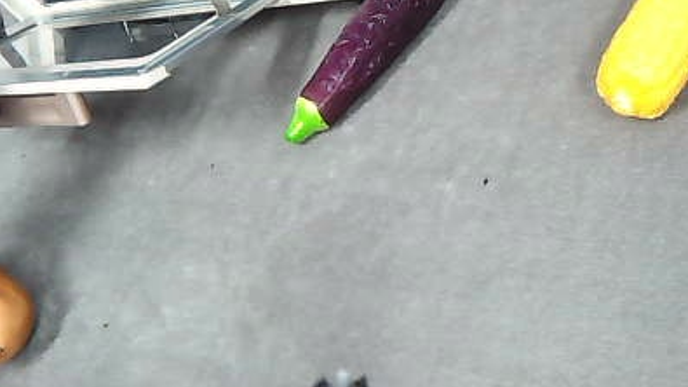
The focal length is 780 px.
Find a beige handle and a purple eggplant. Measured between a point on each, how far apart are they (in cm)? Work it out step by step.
Beige handle: at (39, 110), depth ≈ 54.9 cm
Purple eggplant: at (368, 39), depth ≈ 52.5 cm
Difference in the image plane ≈ 23.3 cm
Depth difference = 54.9 - 52.5 = 2.4 cm
Total distance = √(difference in the image plane² + depth difference²) = √(23.3² + 2.4²) = 23.4 cm
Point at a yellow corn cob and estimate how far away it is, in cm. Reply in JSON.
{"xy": [667, 20], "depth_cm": 41.5}
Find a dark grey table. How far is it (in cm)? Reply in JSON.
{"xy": [507, 283], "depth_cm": 42.4}
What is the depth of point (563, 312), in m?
0.40
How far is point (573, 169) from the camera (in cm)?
44.1
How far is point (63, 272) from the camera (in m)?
0.59
